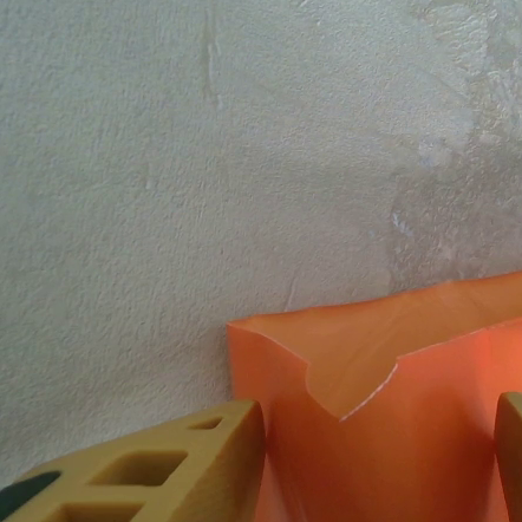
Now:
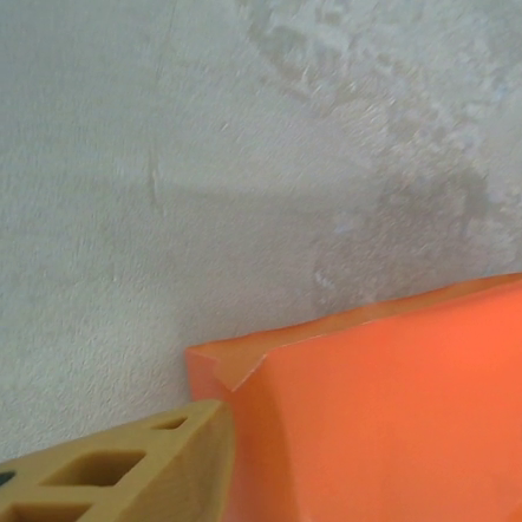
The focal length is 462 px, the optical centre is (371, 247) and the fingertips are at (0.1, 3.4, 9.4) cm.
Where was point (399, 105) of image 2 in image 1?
[501, 22]
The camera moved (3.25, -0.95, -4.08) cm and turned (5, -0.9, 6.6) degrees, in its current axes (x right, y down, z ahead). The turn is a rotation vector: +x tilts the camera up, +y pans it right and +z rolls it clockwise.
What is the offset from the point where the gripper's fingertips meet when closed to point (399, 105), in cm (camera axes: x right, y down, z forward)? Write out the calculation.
Same point in image 1: (501, 22)
Lens distortion: small
Corrected for the turn = (501, 22) rotated by (-5, 0.9, -6.6) degrees = (480, 56)
Disparity in x = 480 - 399 = 81 px
Pixels from centre = 480 - 371 = 109 px
Depth = (focal length × move right - pixels from centre × move ahead) / disparity = (462 × 3.25 - 109 × (-4.08)) / 81 = (1501.5 - (-444.72)) / 81 = 1946.22 / 81 = 24.0 cm
Right of the camera = (x - centre x) × depth / focal length = (399 - 371) × 24.0 / 462 = 1.5 cm
Down from the camera = (y - centre y) × depth / focal length = (105 - 247) × 24.0 / 462 = -7.4 cm
Offset = (right, down, depth) - fingertips = (1.5, -7.4, 24.0) - (0.1, 3.4, 9.4) = (1.4, -10.8, 14.6) cm
Between the fingers? no
